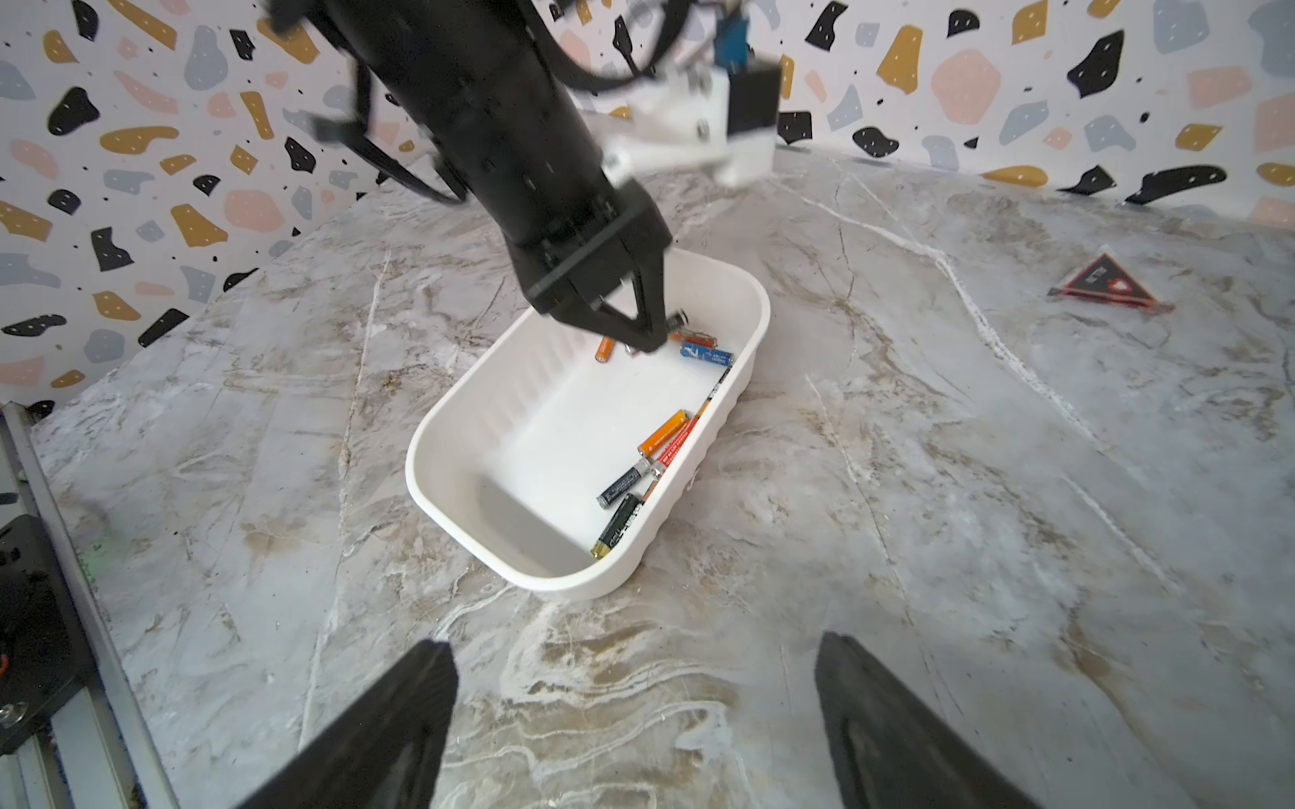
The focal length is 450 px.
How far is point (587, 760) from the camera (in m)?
0.233
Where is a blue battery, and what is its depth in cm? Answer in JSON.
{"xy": [699, 352], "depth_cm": 36.5}
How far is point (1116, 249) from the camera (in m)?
0.363
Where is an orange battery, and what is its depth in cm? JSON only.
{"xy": [676, 419], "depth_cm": 32.9}
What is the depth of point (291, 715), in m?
0.269
